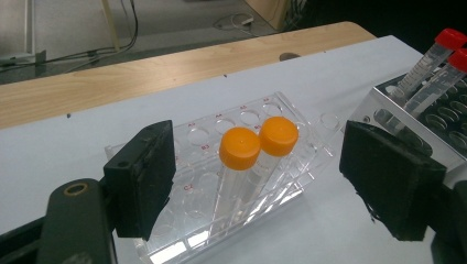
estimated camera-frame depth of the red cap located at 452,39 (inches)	8.4
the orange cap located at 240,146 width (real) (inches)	0.8
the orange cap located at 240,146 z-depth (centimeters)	12.0
